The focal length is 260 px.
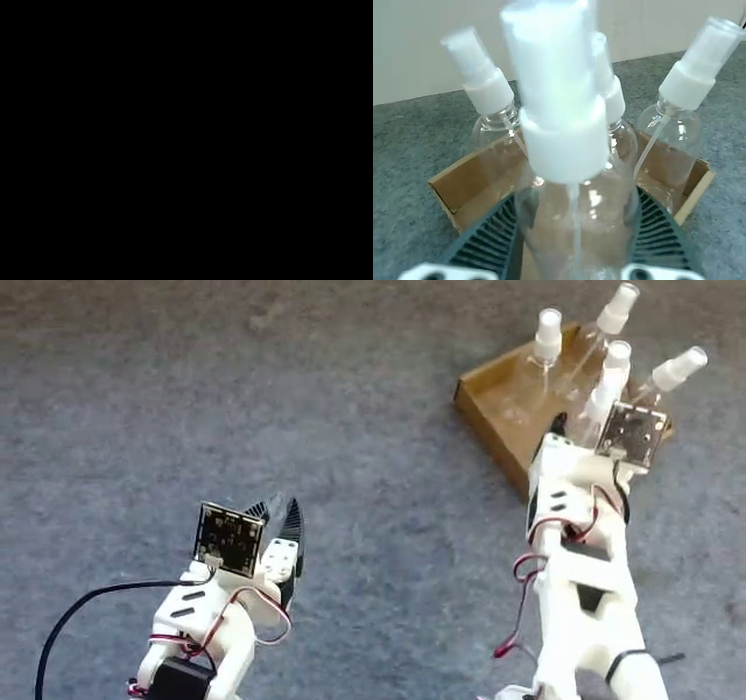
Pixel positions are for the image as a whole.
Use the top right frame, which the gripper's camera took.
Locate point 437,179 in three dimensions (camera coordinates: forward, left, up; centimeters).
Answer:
(19.6, 9.6, -2.9)

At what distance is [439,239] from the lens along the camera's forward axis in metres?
0.208

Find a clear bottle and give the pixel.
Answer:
(571,216)

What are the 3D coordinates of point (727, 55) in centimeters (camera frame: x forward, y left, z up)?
(12.4, -7.5, 4.0)

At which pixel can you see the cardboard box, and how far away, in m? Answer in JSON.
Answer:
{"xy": [472, 181], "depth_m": 0.221}

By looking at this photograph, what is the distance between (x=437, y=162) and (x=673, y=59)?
339mm

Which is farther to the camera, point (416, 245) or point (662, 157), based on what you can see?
point (416, 245)

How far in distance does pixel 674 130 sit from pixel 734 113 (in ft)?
0.645

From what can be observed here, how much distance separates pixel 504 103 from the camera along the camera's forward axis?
13.9cm

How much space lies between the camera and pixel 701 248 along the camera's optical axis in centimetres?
19.5

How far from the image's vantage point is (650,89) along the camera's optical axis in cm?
33.5

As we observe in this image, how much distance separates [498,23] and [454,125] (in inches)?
5.16

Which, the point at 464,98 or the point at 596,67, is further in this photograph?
the point at 464,98

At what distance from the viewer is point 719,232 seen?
0.202m

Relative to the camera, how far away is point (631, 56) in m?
0.387

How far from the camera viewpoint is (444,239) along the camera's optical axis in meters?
0.208

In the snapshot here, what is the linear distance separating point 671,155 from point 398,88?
34.0cm

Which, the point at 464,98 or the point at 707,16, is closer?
the point at 464,98

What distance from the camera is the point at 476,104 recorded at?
0.457 ft
